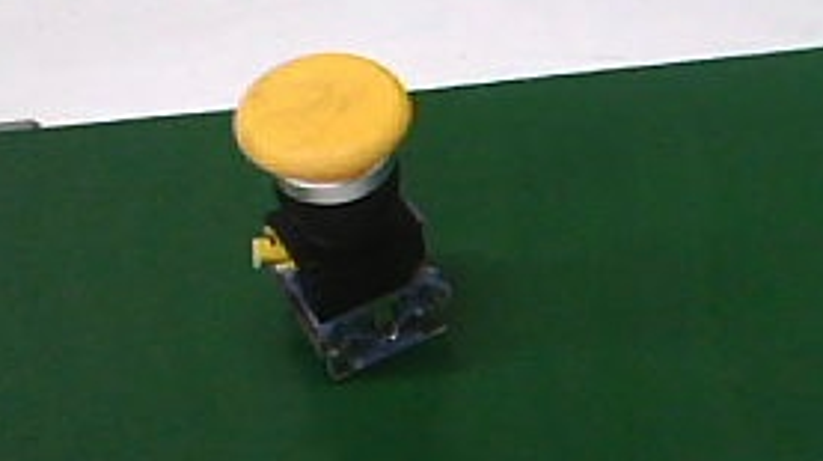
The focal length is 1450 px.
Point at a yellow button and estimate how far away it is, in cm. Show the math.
Pixel: (331, 114)
Edge pixels: (236, 118), (411, 118)
Apparent size = 411 − 236 = 175 px
Actual size ≈ 3.8 cm
Distance from the camera = focal length × actual size / apparent size = 1450 × 3.8 / 175 = 31.5 cm
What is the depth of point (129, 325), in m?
0.373
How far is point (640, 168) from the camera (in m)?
0.408
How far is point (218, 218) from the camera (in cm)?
39.7
